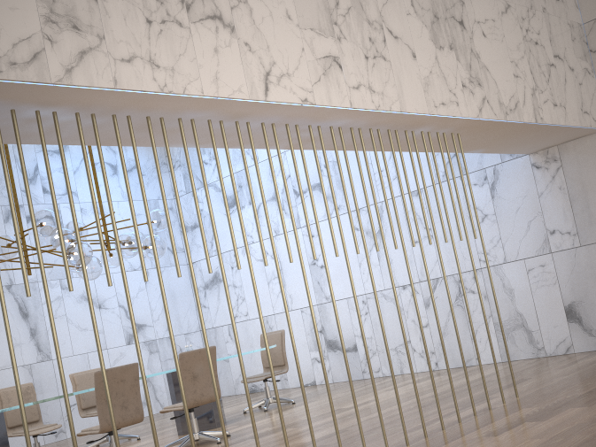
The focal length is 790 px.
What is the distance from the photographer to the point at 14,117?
13.5ft

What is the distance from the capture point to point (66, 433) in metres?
12.0

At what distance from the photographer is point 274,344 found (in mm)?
9731

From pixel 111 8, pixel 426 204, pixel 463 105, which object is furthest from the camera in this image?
pixel 426 204

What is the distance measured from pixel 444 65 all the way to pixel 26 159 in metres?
8.16

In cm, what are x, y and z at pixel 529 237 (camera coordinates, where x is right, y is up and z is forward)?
(288, -18, 982)

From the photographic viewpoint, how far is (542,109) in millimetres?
7991

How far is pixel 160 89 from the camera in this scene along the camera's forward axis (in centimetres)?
451

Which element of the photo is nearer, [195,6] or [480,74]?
[195,6]

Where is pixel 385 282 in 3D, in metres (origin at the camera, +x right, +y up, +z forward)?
(1.27, -0.86, 11.39)

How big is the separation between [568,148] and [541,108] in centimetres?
166

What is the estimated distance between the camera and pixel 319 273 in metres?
12.3

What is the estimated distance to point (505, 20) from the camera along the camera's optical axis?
25.7 ft

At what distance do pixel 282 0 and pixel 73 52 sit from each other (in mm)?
1803

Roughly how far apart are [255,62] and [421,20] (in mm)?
2165

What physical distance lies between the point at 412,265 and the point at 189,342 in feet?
16.3

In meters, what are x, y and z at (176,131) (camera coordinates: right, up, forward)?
(-0.83, 0.62, 5.39)

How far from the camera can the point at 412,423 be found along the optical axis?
6.72 metres

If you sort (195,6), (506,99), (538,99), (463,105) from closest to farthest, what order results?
(195,6) → (463,105) → (506,99) → (538,99)

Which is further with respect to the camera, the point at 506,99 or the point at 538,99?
the point at 538,99

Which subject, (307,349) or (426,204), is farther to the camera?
(307,349)

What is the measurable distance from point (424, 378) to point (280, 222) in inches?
152

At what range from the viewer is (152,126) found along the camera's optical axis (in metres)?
5.14
